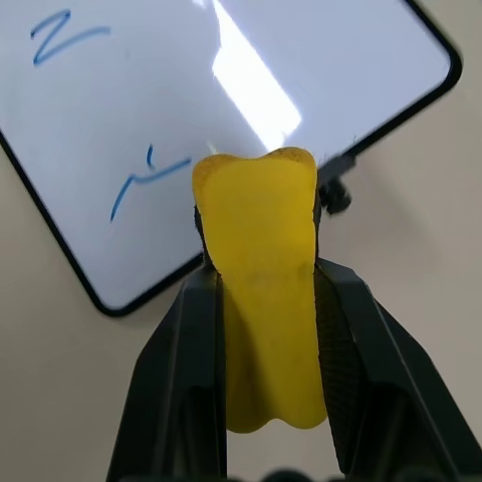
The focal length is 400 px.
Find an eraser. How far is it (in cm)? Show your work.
Position in the image: (264, 292)
Edge pixels: (253, 158), (270, 420)
Apparent span = sqrt((270 - 253)^2 + (420 - 158)^2) = 263 px
True span: about 6.1 cm
Distance = focal length * true span / apparent span = 400 * 6.1 / 263 = 9.3 cm
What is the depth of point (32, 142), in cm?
21.4
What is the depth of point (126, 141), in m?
0.20
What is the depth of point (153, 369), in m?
0.07
